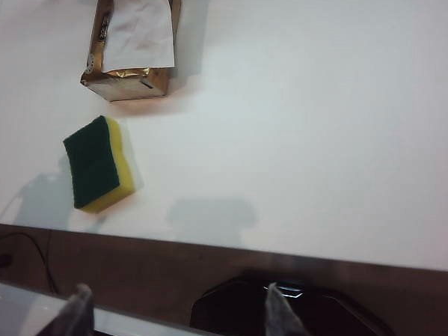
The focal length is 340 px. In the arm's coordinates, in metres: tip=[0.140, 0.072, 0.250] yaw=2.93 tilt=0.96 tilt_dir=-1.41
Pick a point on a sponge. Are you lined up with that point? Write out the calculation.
Sponge: at (99, 164)
Spot straight below the gripper: (383, 278)
Error right in the image ≈ -0.251 m
Error up in the image ≈ 0.126 m
Image right, in the arm's axes = (cos(yaw), sin(yaw)) = (cos(2.93), sin(2.93)) = (-0.978, 0.210)
Image up, in the arm's axes = (-sin(yaw), cos(yaw)) = (-0.210, -0.978)
Move = error right × image right + error up × image up = -0.251 × (-0.978, 0.210) + 0.126 × (-0.210, -0.978) = (0.219, -0.176) m
Target = tip + move = (0.140, 0.072) + (0.219, -0.176) = (0.359, -0.104) m
Length of the move = √(0.219² + (-0.176)²) = 0.281 m
Lined up (within 0.02 m)? 0.281 ≥ 0.02, so no
